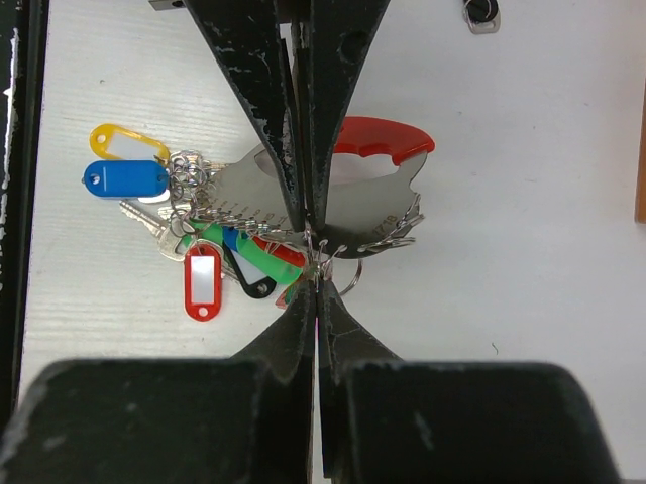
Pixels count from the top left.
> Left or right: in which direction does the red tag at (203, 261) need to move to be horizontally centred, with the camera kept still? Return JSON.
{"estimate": "right"}
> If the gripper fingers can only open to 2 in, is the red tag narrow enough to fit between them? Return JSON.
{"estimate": true}
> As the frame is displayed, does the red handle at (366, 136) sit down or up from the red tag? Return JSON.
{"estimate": "up"}
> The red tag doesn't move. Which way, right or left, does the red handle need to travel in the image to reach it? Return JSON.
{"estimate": "left"}
